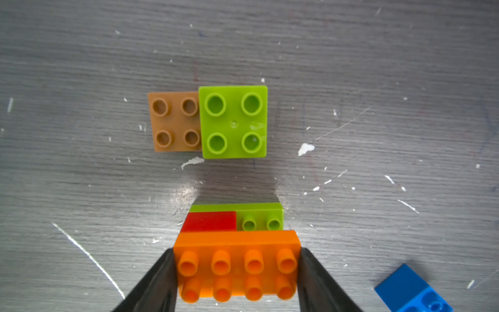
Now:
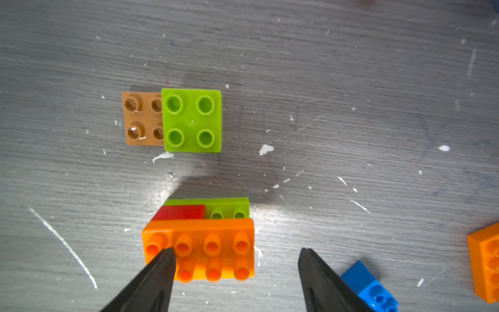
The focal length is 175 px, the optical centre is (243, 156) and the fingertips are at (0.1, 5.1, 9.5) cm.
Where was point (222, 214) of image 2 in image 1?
[255, 222]
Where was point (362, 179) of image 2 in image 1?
[412, 176]
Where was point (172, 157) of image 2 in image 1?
[202, 162]
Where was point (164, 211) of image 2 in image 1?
[192, 220]
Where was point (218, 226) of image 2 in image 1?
[259, 240]
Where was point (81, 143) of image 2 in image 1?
[104, 151]
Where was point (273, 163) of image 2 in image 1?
[313, 163]
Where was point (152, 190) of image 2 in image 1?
[181, 198]
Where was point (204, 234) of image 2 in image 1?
[243, 250]
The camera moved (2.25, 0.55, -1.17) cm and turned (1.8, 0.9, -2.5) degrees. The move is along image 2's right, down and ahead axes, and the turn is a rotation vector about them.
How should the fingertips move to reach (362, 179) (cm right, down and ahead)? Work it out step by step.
Match in image 1: (412, 176)
Lens distortion: small
Corrected for the turn = (412, 176) rotated by (-1.8, -0.9, 2.5) degrees = (406, 188)
Parallax in x = 406 − 362 = 44 px
Pixels from centre = 406 − 243 = 163 px
Depth = (focal length × move right − pixels from centre × move ahead) ÷ parallax = (175 × 2.25 − 163 × (-1.17)) ÷ 44 = (393.75 − (-190.71)) ÷ 44 = 584.46 ÷ 44 = 13.3 cm
Right of the camera ≈ 9.1 cm
Down from the camera ≈ 1.6 cm
From the fingertips = (right, down, depth) − fingertips = (9.1, 1.6, 13.3) − (0.1, 5.1, 9.5) = (9.0, -3.5, 3.8) cm
Between the fingers? no
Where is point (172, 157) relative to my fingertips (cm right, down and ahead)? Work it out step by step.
Match in image 1: (202, 162)
Lens distortion: small
Corrected for the turn = (202, 162) rotated by (-1.8, -0.9, 2.5) degrees = (199, 166)
Parallax in x = 199 − 172 = 27 px
Pixels from centre = 199 − 243 = -44 px
Depth = (focal length × move right − pixels from centre × move ahead) ÷ parallax = (175 × 2.25 − (-44) × (-1.17)) ÷ 27 = (393.75 − 51.48) ÷ 27 = 342.27 ÷ 27 = 12.7 cm
Right of the camera = (x − centre x) × depth ÷ focal length = (172 − 243) × 12.7 ÷ 175 = -5.2 cm
Down from the camera = (y − centre y) × depth ÷ focal length = (157 − 156) × 12.7 ÷ 175 = 0.1 cm
From the fingertips = (right, down, depth) − fingertips = (-5.2, 0.1, 12.7) − (0.1, 5.1, 9.5) = (-5.3, -5.0, 3.2) cm
Between the fingers? no
